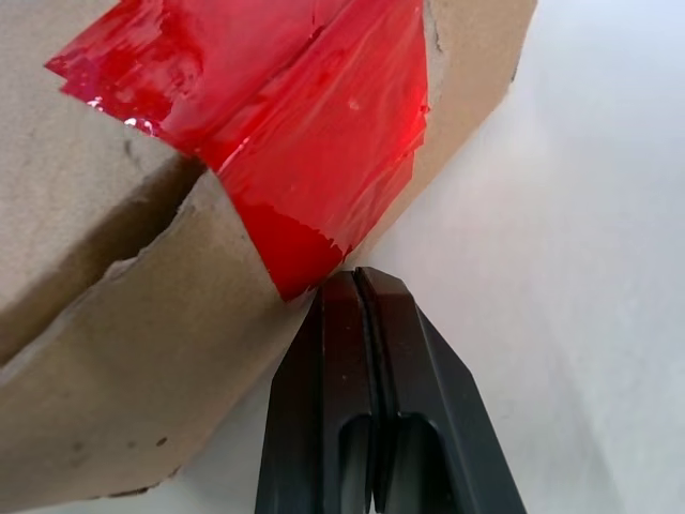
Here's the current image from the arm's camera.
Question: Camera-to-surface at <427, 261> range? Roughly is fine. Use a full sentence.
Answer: The distance from the camera to the surface at <427, 261> comes out to 4 inches.

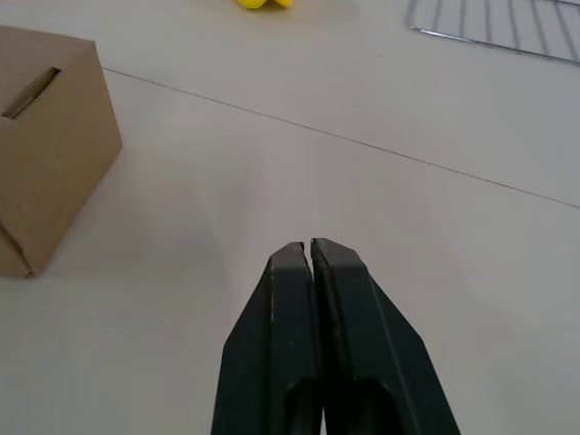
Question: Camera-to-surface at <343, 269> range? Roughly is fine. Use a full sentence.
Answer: The distance from the camera to the surface at <343, 269> comes out to 3 inches.

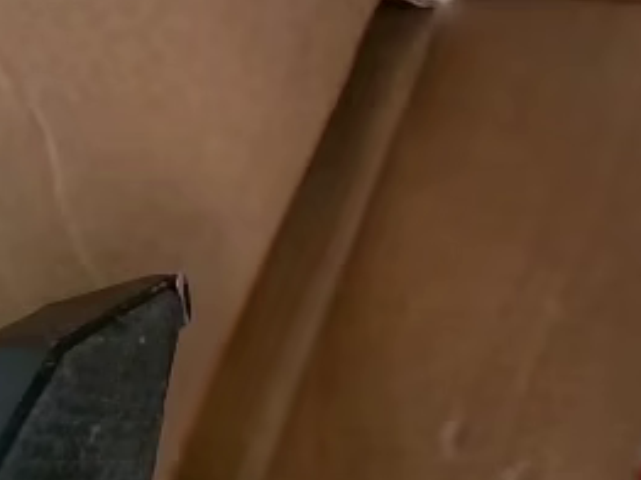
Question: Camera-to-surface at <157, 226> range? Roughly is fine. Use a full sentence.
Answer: The distance from the camera to the surface at <157, 226> comes out to 4 inches.

